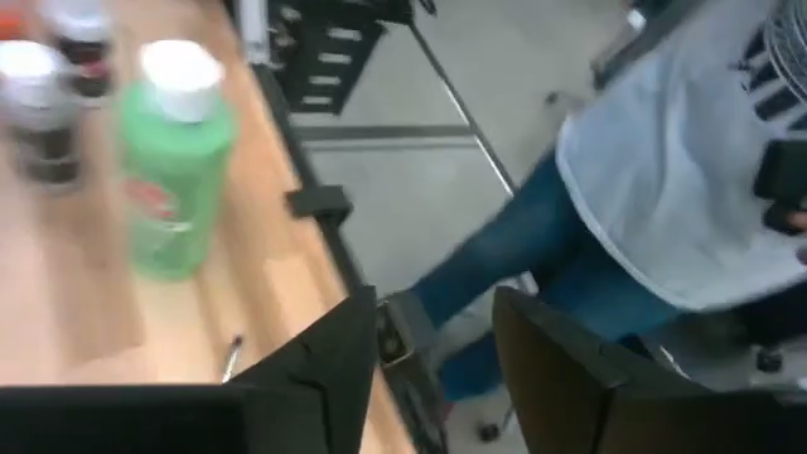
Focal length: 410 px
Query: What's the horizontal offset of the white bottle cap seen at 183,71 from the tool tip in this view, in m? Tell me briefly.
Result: Estimate: 0.102 m left.
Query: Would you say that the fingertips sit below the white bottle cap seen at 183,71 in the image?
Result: Yes.
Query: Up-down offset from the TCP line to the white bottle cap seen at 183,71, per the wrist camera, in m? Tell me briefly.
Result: A correction of 0.060 m up.
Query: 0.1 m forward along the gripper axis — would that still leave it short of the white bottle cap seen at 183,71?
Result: No
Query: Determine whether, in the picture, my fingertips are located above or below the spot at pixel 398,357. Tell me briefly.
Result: In the picture, the fingertips are above the spot at pixel 398,357.
